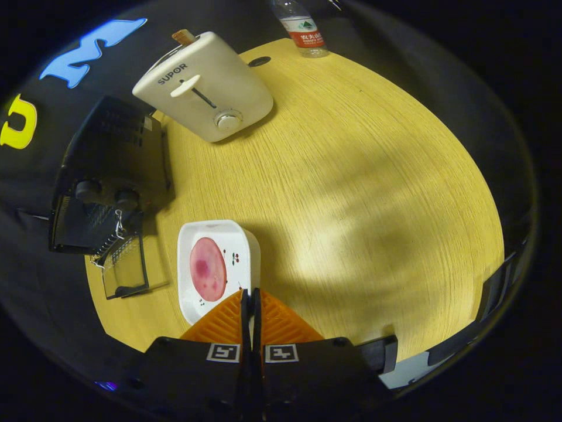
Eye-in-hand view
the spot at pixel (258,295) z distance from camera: 4.9 in
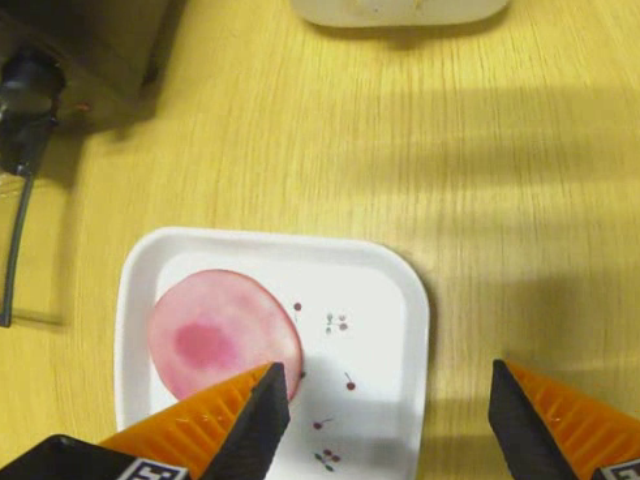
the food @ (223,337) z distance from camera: 7.3 in
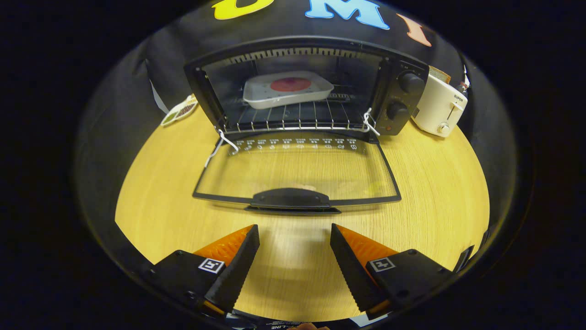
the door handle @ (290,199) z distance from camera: 6.1 in
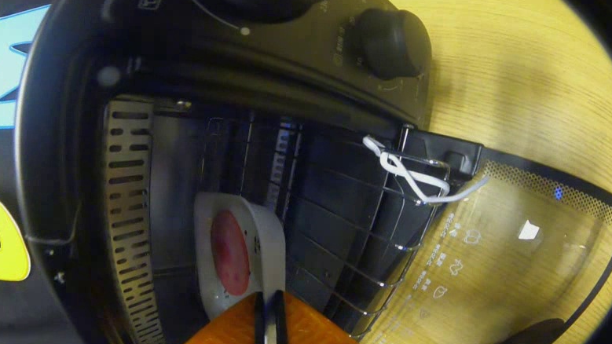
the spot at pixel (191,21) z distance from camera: 1.8 in
